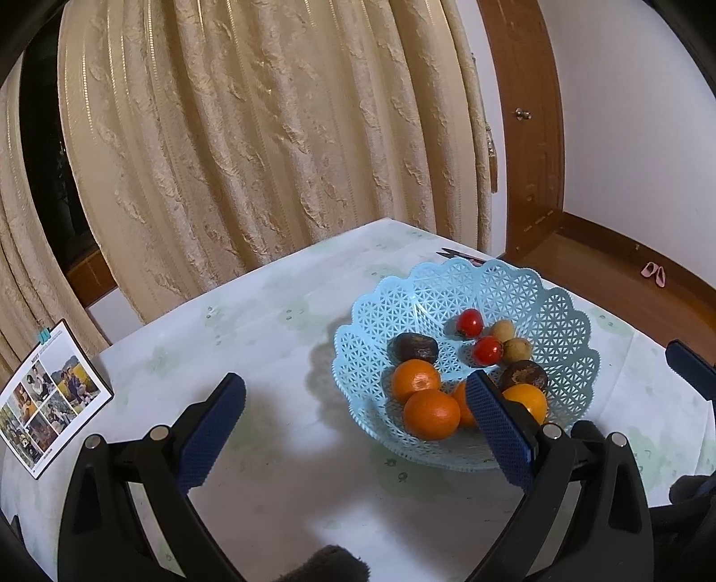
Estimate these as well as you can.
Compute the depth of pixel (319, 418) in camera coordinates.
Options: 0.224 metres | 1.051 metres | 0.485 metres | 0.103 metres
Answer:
0.224 metres
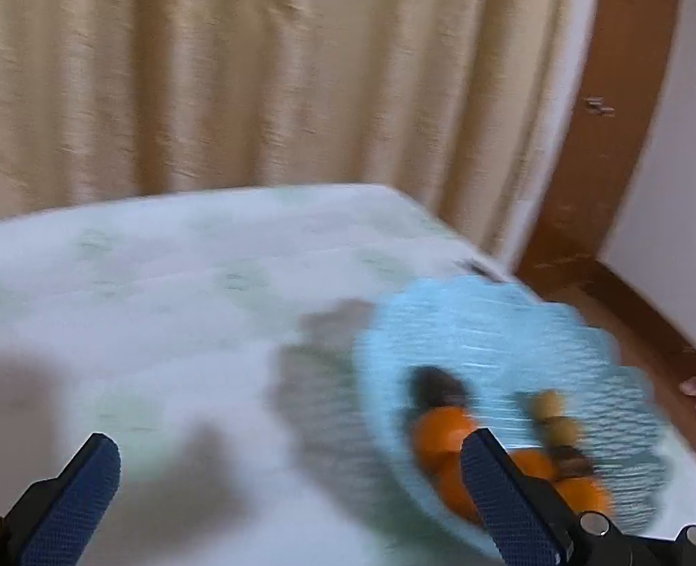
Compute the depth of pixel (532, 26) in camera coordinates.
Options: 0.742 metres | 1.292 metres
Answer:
0.742 metres
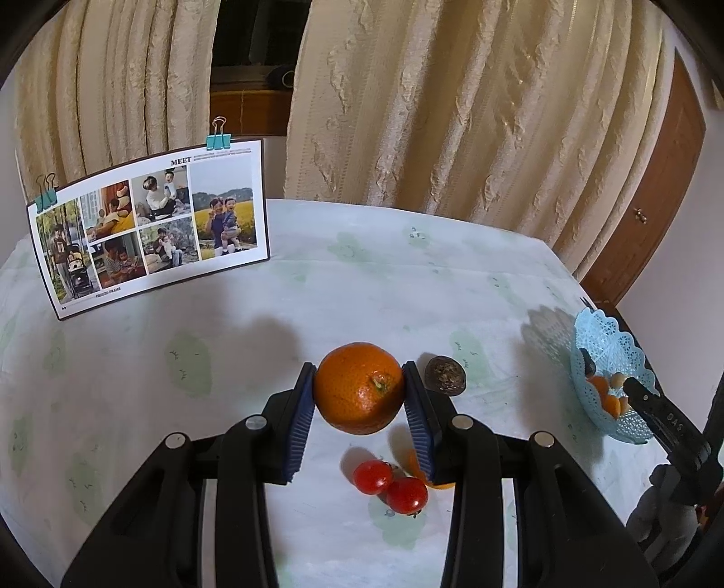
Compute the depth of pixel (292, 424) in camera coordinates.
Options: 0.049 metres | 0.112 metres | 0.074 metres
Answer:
0.074 metres
